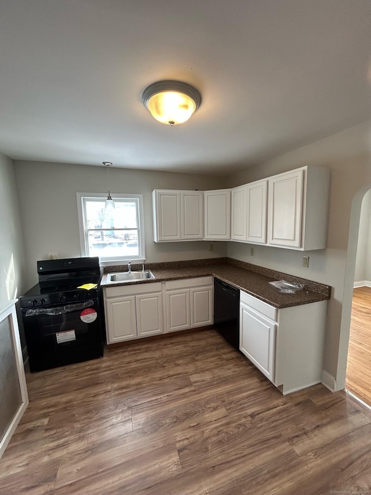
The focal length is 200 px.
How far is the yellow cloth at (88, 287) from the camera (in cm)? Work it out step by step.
Edge pixels: (77, 288), (97, 285)
True span: about 25.9 cm
Span in the image = sqrt((97 - 77)^2 + (288 - 285)^2) = 20 px
Depth = focal length * true span / span in the image = 200 * 25.9 / 20 = 259.0 cm
